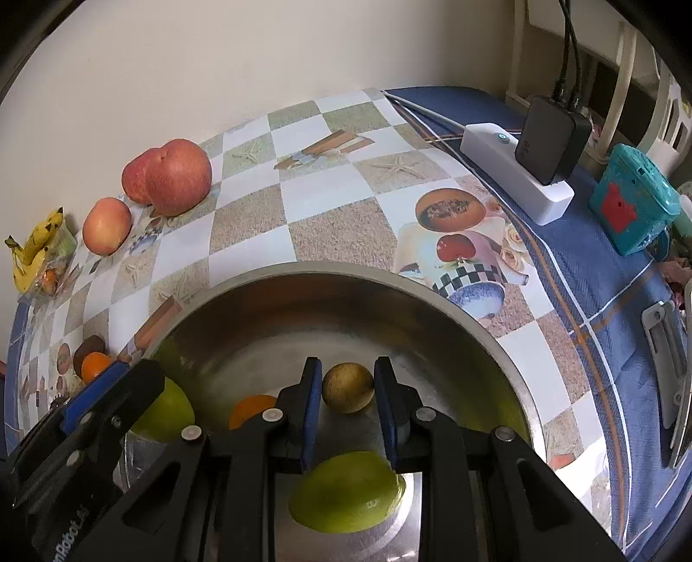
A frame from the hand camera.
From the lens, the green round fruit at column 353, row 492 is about 85 mm away.
